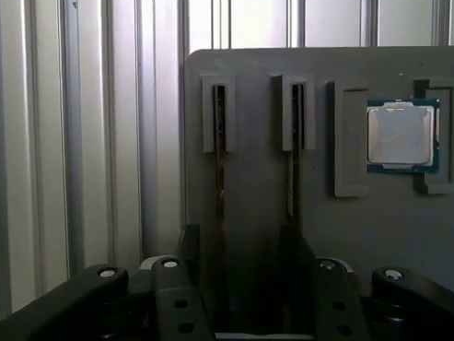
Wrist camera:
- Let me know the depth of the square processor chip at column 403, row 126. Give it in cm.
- ~18cm
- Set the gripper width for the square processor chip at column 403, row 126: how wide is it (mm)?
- ~33mm
